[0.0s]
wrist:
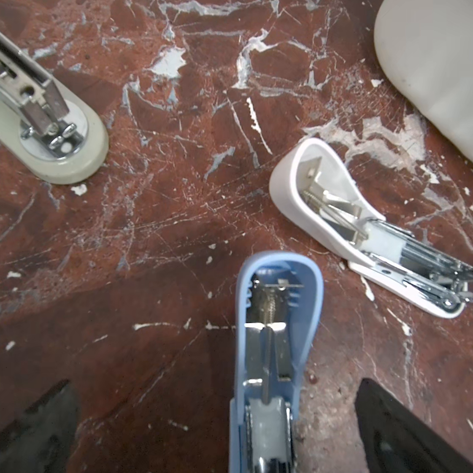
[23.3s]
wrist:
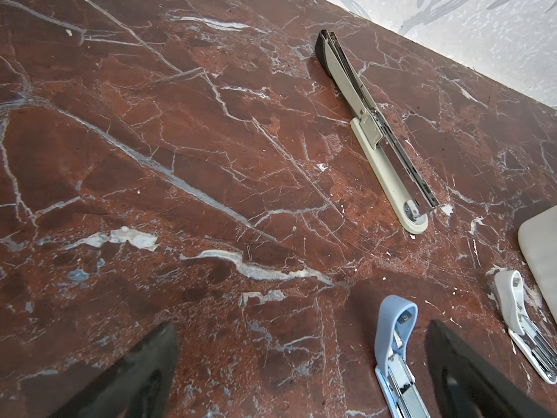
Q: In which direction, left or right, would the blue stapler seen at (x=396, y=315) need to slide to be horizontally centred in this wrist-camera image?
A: left
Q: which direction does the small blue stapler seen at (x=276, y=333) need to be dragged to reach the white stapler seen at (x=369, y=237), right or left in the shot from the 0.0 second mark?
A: right
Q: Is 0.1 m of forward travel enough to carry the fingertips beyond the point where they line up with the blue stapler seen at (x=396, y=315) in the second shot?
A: yes
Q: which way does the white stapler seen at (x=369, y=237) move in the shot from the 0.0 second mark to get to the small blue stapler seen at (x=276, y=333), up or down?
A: down
